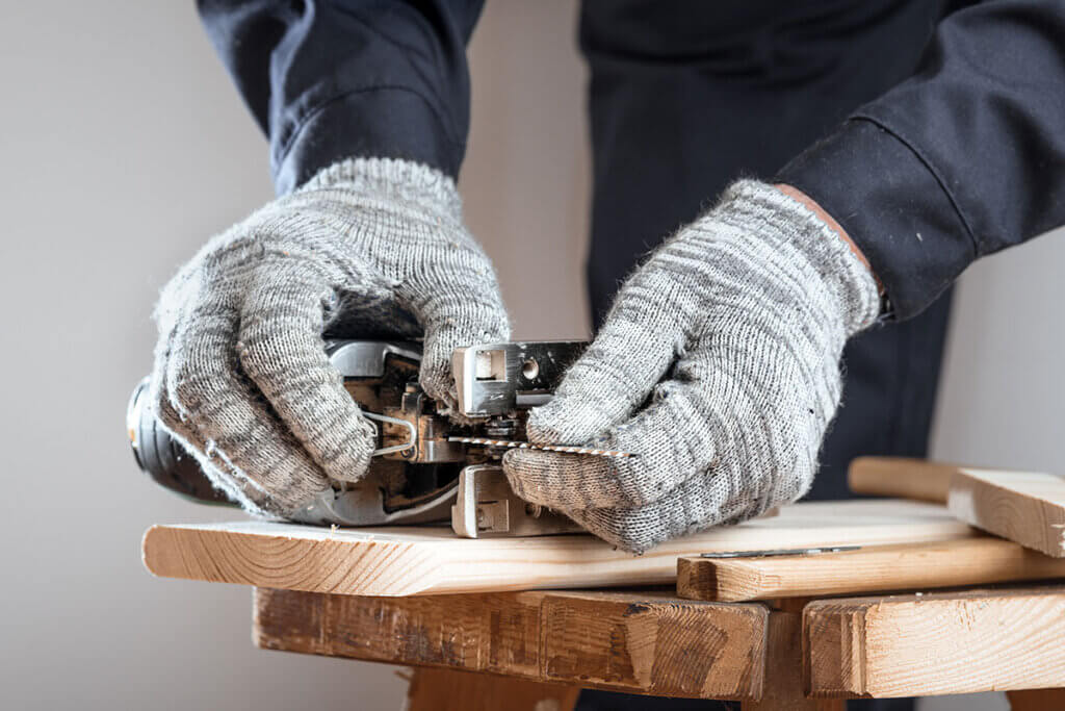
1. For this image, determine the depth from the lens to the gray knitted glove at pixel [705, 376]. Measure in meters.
0.626 m.
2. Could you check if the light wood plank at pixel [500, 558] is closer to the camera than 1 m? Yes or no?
Yes.
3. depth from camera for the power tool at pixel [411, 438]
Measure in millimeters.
662 mm.
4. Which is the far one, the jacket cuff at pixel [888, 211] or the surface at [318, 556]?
The jacket cuff at pixel [888, 211].
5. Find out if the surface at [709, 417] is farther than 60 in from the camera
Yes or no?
No.
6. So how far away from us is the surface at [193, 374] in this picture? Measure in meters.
0.653 m.
